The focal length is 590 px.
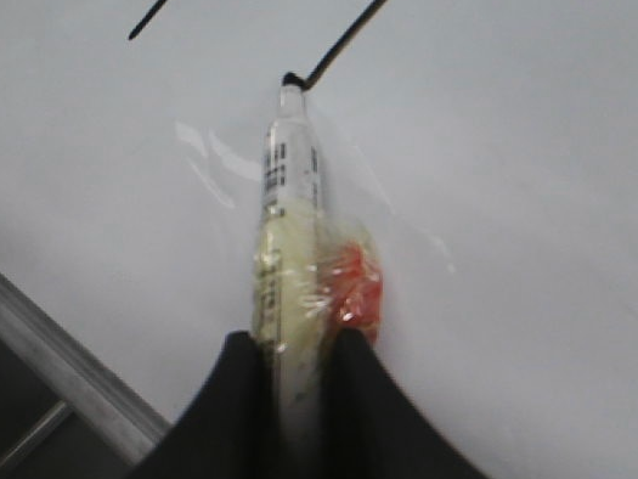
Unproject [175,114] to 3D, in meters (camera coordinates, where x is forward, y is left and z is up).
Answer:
(0.195, 0.048, 0.041)

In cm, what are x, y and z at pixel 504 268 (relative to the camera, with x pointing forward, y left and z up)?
(14.5, -4.5, -0.7)

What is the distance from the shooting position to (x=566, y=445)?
14.0 cm

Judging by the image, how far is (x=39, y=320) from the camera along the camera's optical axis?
210mm

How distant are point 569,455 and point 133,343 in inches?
5.16

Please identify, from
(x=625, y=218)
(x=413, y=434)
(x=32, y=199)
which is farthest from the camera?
(x=32, y=199)

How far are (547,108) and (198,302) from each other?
11.3cm

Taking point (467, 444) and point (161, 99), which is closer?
point (467, 444)

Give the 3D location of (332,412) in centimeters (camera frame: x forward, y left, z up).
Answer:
(10.5, -0.2, -3.0)

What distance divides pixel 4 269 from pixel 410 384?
0.509 feet

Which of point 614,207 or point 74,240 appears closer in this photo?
point 614,207

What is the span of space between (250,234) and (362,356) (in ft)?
0.26

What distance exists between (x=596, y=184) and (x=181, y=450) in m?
0.11

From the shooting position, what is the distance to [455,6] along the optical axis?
0.17 meters

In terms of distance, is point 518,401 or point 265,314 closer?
point 265,314

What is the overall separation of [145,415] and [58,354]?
3.9 cm

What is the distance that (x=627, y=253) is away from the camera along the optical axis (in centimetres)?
13.8

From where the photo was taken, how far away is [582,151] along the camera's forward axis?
5.77 inches

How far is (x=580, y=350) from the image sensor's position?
141mm

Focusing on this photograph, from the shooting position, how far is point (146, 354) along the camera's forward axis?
19.3cm

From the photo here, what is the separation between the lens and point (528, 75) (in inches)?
6.12

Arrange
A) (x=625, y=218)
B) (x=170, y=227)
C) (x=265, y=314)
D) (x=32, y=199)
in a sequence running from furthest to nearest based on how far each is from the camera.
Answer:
(x=32, y=199)
(x=170, y=227)
(x=625, y=218)
(x=265, y=314)

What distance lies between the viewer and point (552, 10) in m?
0.16
